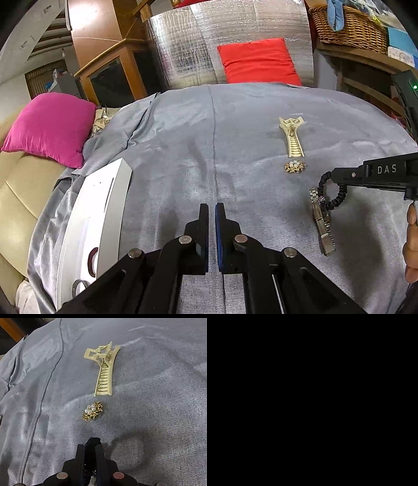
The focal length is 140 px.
Given 14 inches, is pixel 3,374 nearer the camera than that?
a. Yes b. No
=> b
Is pixel 202,389 more remote from the camera than pixel 89,382?
a. Yes b. No
=> b
Work out which of pixel 11,427 and pixel 152,479 is closer to the camera.
a. pixel 152,479 b. pixel 11,427
=> a
Does pixel 185,341 or pixel 104,438 sit farther from the camera?
a. pixel 185,341 b. pixel 104,438
=> a
Give the 3D distance separating pixel 11,427 and pixel 185,341.
a. 32.5 inches b. 16.6 inches
=> b
How far do you reckon pixel 104,438 is from pixel 202,389?
a. 11.0 inches b. 5.5 inches c. 43.6 inches d. 21.9 inches
=> b
